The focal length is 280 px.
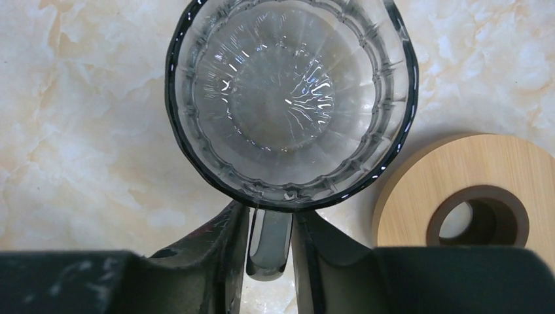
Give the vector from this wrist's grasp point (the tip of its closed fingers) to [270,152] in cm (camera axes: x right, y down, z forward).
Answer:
(0.0, -2.4, 0.2)

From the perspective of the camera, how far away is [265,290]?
0.201 metres

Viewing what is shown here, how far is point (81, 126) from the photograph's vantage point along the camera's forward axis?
179 mm

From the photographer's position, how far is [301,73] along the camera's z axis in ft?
0.469

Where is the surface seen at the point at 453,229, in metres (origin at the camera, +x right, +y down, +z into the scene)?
(0.121, 0.049, 0.194)

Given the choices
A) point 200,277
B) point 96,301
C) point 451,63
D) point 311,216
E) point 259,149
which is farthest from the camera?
point 451,63

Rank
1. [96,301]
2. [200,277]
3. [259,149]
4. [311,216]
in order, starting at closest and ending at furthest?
1. [96,301]
2. [200,277]
3. [311,216]
4. [259,149]

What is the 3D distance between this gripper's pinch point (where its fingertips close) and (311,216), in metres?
0.046

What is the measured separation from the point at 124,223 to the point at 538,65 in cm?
28.7

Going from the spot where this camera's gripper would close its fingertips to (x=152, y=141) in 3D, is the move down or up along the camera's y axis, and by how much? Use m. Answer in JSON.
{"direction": "up", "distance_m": 0.032}

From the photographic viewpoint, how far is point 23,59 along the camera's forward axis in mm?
171

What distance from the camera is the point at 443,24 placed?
0.170 metres

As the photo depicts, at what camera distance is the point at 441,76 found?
0.176m

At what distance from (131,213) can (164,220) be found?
22mm

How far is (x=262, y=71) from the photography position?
5.69 inches

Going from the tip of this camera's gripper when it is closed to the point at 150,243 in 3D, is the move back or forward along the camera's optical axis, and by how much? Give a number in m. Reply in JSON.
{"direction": "forward", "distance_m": 0.044}

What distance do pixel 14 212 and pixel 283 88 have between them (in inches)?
7.81

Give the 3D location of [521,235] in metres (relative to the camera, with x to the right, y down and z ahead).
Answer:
(0.146, 0.046, 0.167)

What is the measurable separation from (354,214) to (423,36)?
0.120m

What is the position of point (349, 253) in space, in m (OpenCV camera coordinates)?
(0.018, 0.024, 0.072)

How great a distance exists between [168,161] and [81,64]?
0.078 metres

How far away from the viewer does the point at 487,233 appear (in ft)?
0.593

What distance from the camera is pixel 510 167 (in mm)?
160

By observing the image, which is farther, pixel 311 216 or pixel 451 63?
pixel 451 63

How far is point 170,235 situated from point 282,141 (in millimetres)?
106

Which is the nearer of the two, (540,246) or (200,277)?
(200,277)
